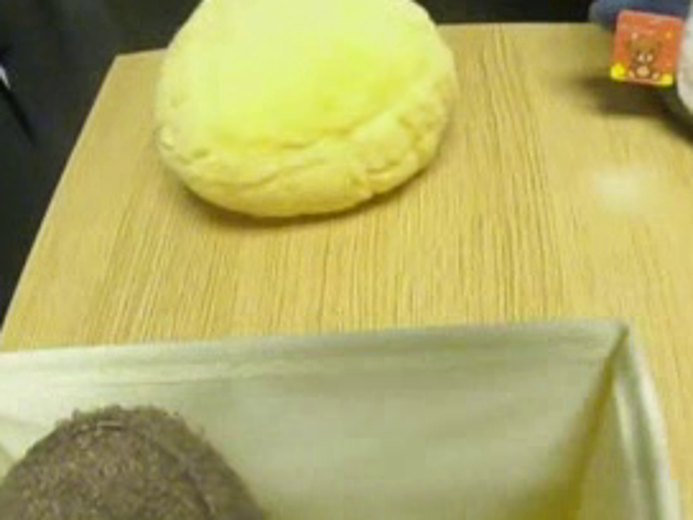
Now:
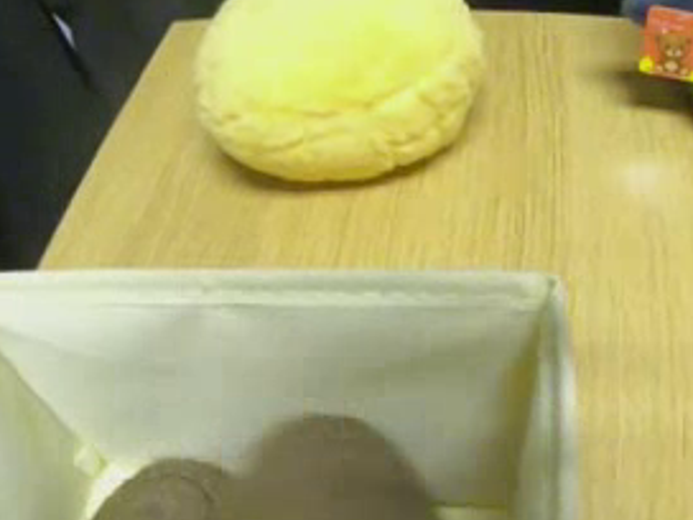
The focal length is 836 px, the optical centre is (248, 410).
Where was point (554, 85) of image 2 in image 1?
[520, 97]
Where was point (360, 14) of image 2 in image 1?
[330, 37]
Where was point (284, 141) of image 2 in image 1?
[257, 176]
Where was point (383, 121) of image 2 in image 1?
[360, 148]
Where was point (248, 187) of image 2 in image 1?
[218, 226]
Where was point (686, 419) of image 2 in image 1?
out of view
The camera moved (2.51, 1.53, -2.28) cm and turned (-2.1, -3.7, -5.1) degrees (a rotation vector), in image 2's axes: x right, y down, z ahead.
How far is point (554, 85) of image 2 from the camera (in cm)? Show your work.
Same point in image 1: (520, 97)
Lens distortion: too large to triangulate
Estimated depth ≈ 49.5 cm
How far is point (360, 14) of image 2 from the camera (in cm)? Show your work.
Same point in image 1: (330, 37)
Lens distortion: too large to triangulate
Estimated depth ≈ 40.1 cm
